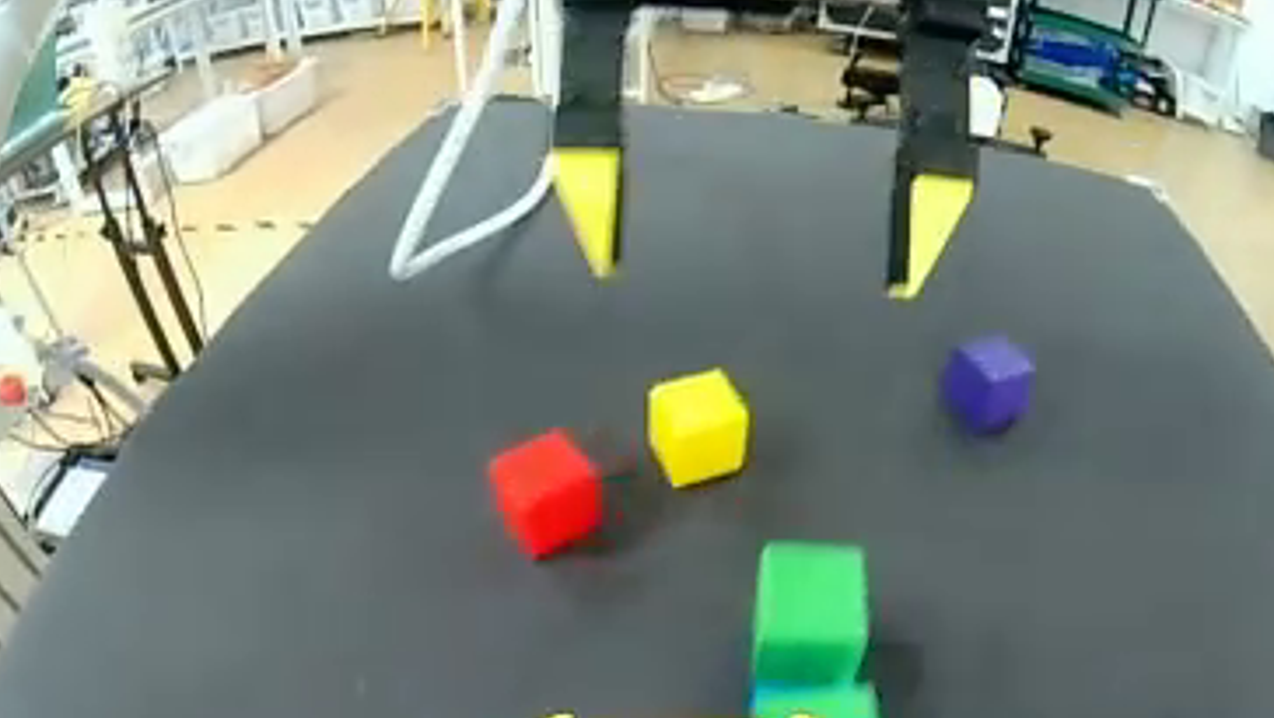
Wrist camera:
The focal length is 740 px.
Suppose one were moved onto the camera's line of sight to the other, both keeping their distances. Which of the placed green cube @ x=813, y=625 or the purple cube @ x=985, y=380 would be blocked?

The purple cube

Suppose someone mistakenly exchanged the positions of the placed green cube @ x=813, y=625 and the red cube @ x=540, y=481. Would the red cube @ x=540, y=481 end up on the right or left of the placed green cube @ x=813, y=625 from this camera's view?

Right

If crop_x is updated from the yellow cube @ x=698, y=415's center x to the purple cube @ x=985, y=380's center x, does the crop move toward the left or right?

Right

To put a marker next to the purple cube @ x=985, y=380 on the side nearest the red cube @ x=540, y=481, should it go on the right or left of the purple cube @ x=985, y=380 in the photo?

Left

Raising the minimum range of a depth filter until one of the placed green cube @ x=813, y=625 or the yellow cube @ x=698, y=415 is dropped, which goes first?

The placed green cube

